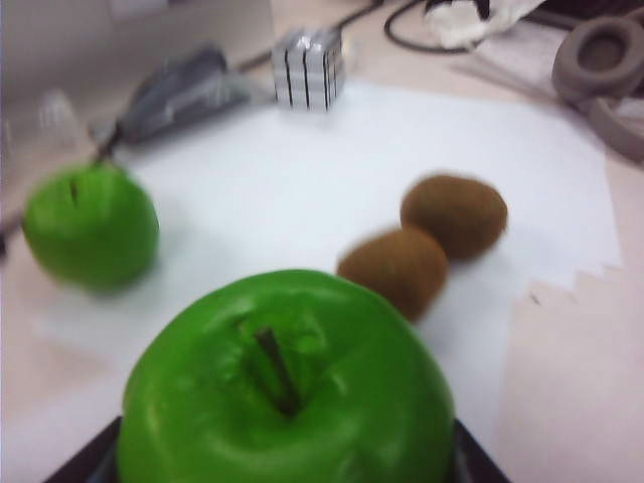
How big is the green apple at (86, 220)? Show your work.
Real span: about 8.2 cm
Opposite edges: (55, 175), (128, 280)
Span in pixels = sqrt((128 - 55)^2 + (280 - 175)^2) = 128 px
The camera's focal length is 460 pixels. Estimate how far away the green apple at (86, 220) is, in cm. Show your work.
Depth = focal length * real span / span in pixels = 460 * 8.2 / 128 = 29.5 cm
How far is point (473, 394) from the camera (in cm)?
25.5
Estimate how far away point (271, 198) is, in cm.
38.6
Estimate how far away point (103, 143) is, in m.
0.454
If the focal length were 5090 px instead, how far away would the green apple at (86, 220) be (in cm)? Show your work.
Depth = focal length * real span / span in pixels = 5090 * 8.2 / 128 = 326.1 cm
